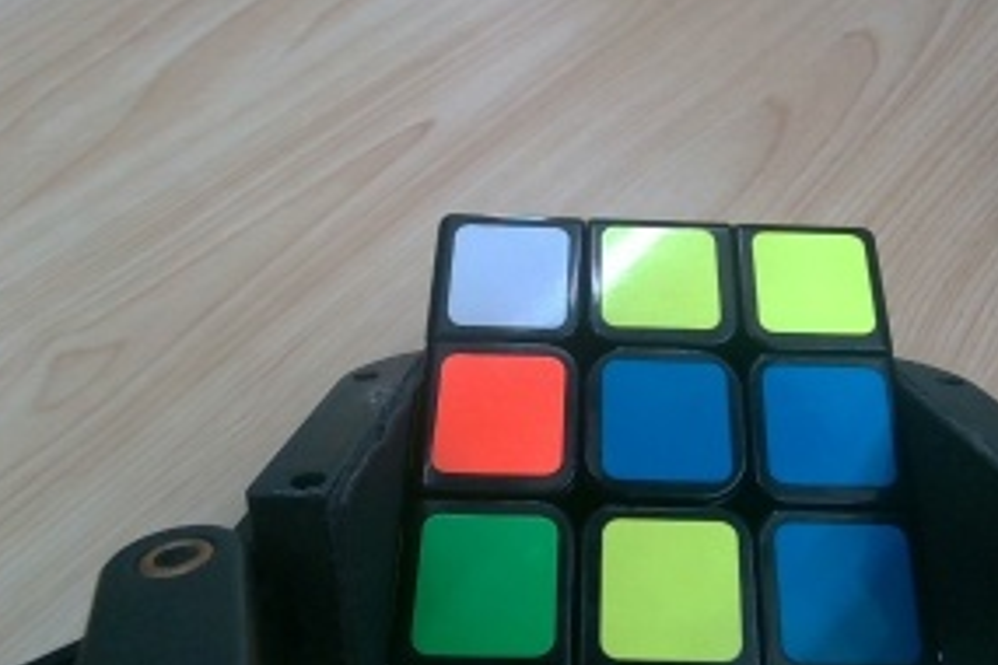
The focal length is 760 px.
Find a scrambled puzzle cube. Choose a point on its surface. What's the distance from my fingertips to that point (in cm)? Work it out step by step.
Where the fingertips would meet: at (642, 436), depth: about 11.4 cm
Scrambled puzzle cube: at (663, 446), depth: about 9.0 cm
Forward = object depth - fingertip depth = 9.0 - 11.4 = -2.4 cm
Right of the fingertips: about 0.1 cm
Down from the fingertips: about 0.0 cm
Distance = sqrt(forward^2 + right^2 + down^2) = sqrt((-2.4)^2 + 0.1^2 + 0.0^2) = 2.4 cm
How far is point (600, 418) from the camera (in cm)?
9.2
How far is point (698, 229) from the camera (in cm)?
10.3
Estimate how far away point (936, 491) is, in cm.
8.4
